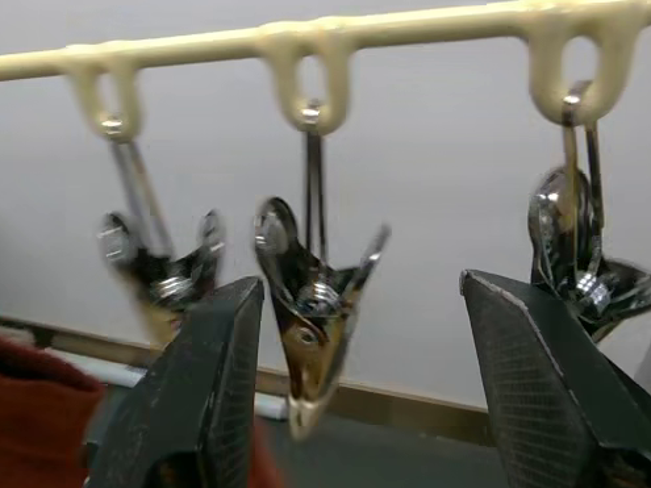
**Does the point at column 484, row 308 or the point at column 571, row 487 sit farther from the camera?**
the point at column 484, row 308

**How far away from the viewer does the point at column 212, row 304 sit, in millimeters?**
86 millimetres

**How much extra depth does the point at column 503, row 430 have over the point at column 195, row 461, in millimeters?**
27 millimetres

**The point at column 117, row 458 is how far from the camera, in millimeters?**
60 millimetres

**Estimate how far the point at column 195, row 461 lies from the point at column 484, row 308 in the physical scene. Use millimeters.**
60 millimetres

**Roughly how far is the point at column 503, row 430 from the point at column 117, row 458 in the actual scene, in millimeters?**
61 millimetres

